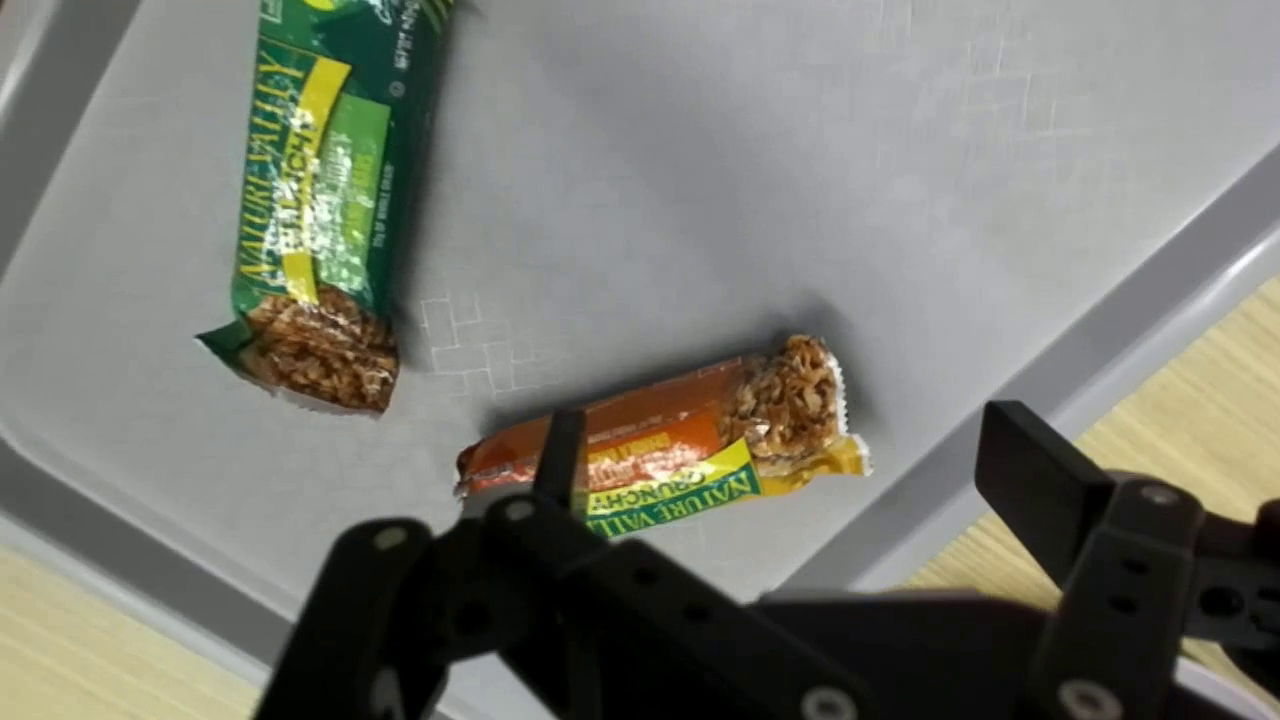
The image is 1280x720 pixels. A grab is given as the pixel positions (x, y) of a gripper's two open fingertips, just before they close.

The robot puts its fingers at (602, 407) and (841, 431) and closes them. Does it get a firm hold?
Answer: No

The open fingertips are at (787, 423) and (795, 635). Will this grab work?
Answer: No

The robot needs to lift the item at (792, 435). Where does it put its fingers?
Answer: [[684, 309], [759, 520]]

